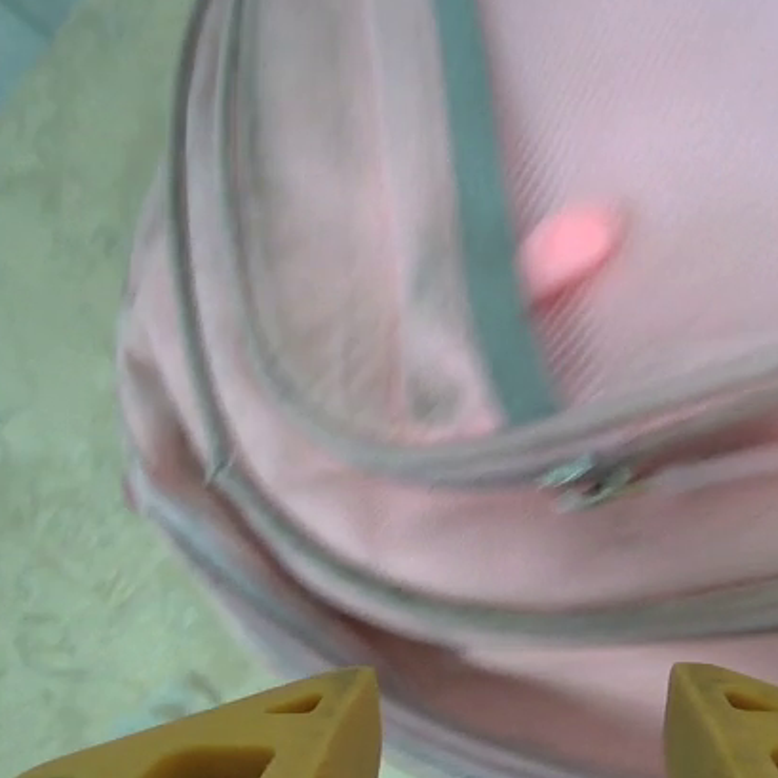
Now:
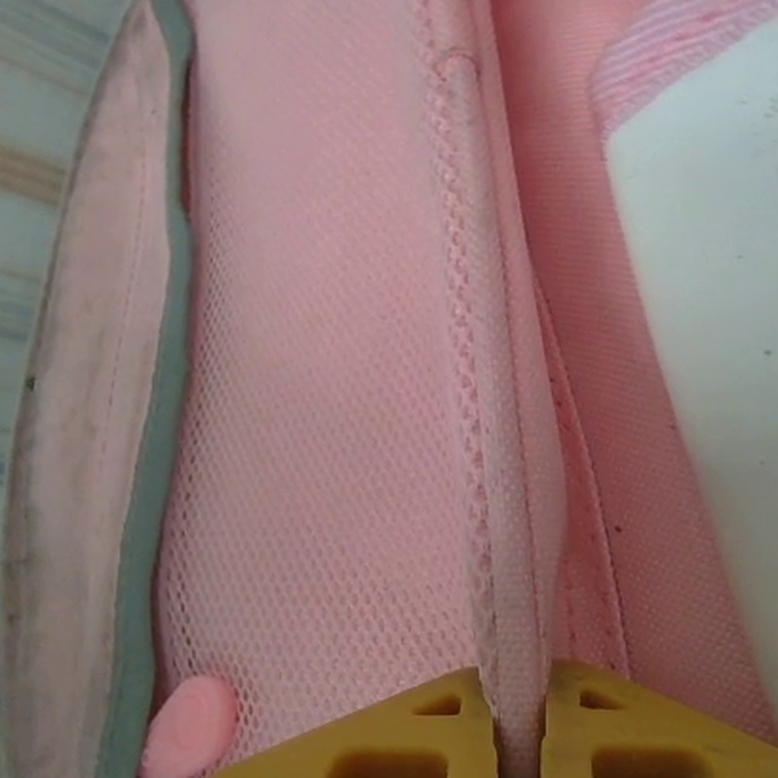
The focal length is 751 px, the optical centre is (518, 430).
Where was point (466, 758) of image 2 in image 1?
on the gripper
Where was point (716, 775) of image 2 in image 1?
on the gripper
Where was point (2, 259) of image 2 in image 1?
out of view
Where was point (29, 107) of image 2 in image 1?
out of view
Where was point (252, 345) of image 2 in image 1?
out of view
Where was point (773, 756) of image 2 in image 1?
on the gripper
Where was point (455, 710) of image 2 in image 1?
on the gripper
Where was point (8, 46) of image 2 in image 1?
out of view
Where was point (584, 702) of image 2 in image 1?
on the gripper
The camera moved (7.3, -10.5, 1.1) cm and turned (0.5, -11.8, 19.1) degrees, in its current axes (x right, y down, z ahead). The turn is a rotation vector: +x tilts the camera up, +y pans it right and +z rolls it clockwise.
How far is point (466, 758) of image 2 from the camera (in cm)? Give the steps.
Same point in image 1: it moves with the camera, so can't triangulate
Depth by eye ≈ 6.9 cm
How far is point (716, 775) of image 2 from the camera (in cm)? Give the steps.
Same point in image 1: it moves with the camera, so can't triangulate
Depth by eye ≈ 6.6 cm
